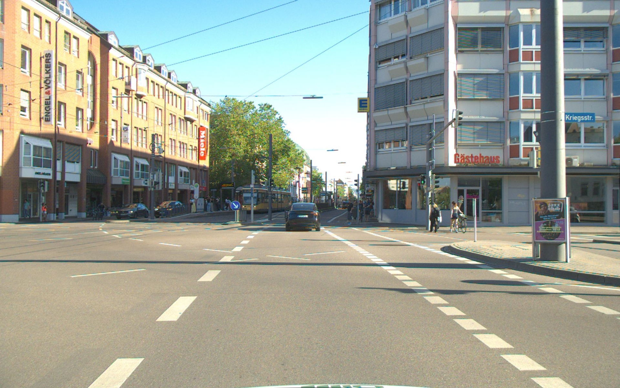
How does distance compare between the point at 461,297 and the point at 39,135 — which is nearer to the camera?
the point at 461,297

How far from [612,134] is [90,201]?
50.4 metres

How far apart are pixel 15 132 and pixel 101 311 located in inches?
1524

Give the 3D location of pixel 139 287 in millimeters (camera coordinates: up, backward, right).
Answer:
(-1566, -8864, -2989)

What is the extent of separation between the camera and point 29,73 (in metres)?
41.8

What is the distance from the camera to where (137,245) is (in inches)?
719

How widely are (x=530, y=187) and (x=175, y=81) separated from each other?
56.3 meters

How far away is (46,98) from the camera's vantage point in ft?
140

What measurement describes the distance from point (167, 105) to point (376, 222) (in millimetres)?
40358

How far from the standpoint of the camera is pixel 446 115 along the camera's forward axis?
34142mm

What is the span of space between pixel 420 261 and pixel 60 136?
4152cm

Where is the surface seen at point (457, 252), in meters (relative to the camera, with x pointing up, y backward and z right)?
(-1.59, -14.15, 3.86)

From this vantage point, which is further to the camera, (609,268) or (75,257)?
(75,257)

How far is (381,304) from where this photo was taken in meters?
7.39

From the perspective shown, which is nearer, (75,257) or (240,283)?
(240,283)

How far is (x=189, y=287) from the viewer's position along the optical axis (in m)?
8.90

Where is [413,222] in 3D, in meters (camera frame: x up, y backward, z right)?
(-2.14, -36.96, 7.00)

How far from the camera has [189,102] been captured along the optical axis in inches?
3052

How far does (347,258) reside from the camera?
13.3 metres

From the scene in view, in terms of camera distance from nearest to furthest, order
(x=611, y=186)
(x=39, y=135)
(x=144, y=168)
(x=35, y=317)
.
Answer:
(x=35, y=317)
(x=611, y=186)
(x=39, y=135)
(x=144, y=168)

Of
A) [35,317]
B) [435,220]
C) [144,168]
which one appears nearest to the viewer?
[35,317]

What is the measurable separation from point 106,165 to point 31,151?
13.3 meters

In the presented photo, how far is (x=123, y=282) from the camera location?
9.49m
